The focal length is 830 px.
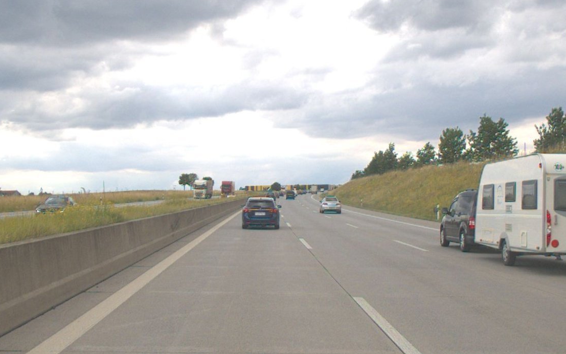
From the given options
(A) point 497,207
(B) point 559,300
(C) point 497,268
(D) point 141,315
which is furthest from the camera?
(A) point 497,207

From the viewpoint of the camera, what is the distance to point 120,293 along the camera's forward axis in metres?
13.1

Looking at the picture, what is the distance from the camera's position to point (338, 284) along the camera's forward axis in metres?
14.8

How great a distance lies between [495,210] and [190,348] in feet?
45.5

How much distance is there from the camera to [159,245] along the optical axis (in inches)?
915

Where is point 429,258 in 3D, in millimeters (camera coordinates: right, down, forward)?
(3793, 2003, 21364)

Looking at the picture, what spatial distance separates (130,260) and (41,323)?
26.5 ft

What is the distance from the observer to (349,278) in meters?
15.7

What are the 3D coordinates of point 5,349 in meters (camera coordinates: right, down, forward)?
(-2.74, 1.63, 8.10)

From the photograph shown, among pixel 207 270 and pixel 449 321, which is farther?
pixel 207 270

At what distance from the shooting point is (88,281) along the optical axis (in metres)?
13.5

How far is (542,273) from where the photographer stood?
17.4m

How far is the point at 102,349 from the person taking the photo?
27.1 feet

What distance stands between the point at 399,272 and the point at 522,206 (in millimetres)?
3593

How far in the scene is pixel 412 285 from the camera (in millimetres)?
14637

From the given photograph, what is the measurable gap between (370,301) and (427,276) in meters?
4.42

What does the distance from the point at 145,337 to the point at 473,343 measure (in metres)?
3.57

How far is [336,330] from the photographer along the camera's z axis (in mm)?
9562

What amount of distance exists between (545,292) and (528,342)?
5137 mm

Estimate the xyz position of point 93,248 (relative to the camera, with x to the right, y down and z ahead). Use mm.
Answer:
(-3333, 1205, 14499)

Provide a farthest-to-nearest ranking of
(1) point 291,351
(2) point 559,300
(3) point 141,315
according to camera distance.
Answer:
(2) point 559,300 → (3) point 141,315 → (1) point 291,351

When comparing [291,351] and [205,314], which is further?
[205,314]

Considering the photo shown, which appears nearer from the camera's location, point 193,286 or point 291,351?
point 291,351
